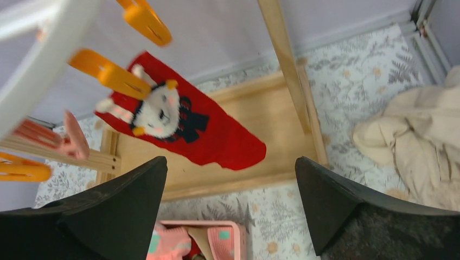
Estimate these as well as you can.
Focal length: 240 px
- Which direction on screen, down or up, brings the red sock at pixel column 202, row 135 to the orange clip at pixel column 114, row 77?
= up
- In camera depth, does carrying the orange clip at pixel column 114, row 77 to the red sock at pixel column 202, row 135 take it farther from the lens or closer to the lens?
= farther
- If the orange clip at pixel column 114, row 77 were pushed to the pink sock at pixel column 221, row 238, would it move closer to the viewer or farther from the viewer?
= farther
- In the image, does the orange clip at pixel column 114, row 77 appear up or down from the pink sock at pixel column 221, row 238?
= up
- In terms of the image's left and right, which way does the red sock at pixel column 202, row 135 go to reach the orange clip at pixel column 114, row 77?
= left
